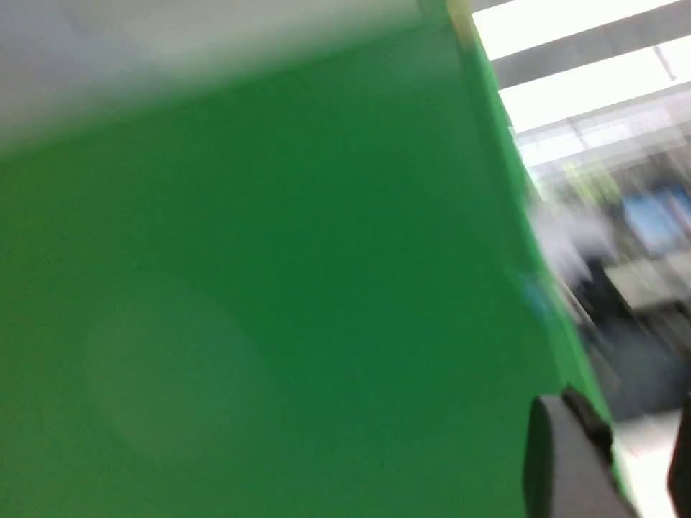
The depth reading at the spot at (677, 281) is 244 centimeters.
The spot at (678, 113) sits 284 centimeters from the camera.
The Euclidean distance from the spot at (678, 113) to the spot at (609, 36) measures 46 centimeters.
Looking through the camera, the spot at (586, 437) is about 10 centimeters away.
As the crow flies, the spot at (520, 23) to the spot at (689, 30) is 74 centimeters.
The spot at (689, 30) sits 285 centimeters from the camera.
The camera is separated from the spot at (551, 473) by 9 centimeters.
